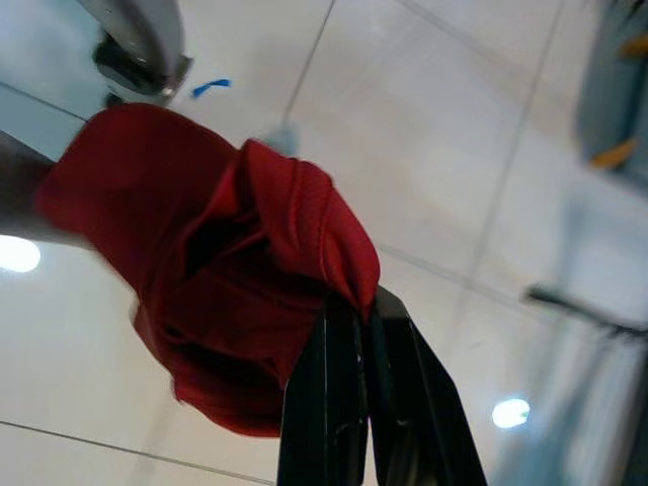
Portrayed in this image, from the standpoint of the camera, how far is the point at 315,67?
2.976 ft

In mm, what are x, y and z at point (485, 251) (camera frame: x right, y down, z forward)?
(390, 33, 991)

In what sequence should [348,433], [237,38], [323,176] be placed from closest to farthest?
[348,433]
[323,176]
[237,38]

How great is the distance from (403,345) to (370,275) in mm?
19

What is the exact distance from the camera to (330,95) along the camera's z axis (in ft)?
2.991

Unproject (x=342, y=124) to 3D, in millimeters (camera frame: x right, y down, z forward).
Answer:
(42, -253, 915)

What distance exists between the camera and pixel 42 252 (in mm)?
766

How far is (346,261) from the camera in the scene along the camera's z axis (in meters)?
0.092

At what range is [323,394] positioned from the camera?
71 millimetres

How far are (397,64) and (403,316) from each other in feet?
3.178

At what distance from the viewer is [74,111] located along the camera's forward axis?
0.789 metres

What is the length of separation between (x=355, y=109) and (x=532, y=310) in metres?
0.656

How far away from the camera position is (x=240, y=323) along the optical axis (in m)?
0.124

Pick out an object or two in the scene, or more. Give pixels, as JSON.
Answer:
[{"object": "crumpled red cloth garment", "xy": [218, 263]}]

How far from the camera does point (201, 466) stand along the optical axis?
33.13 inches

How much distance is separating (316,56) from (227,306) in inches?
34.93

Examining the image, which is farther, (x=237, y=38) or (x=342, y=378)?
(x=237, y=38)

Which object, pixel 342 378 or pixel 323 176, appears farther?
pixel 323 176
